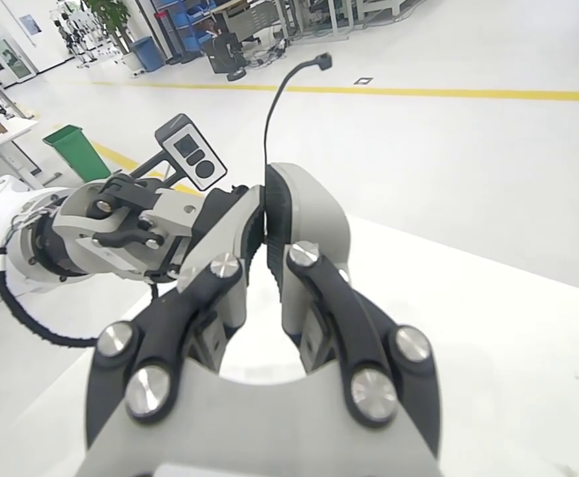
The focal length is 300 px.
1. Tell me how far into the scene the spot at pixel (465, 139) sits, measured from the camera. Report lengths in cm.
156.8 cm
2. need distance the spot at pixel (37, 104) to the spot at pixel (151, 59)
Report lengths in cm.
220.0 cm
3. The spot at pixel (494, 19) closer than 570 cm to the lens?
Yes
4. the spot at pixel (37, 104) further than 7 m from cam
No
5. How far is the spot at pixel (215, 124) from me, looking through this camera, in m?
2.493 m
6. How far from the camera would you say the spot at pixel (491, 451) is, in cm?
31.3 cm
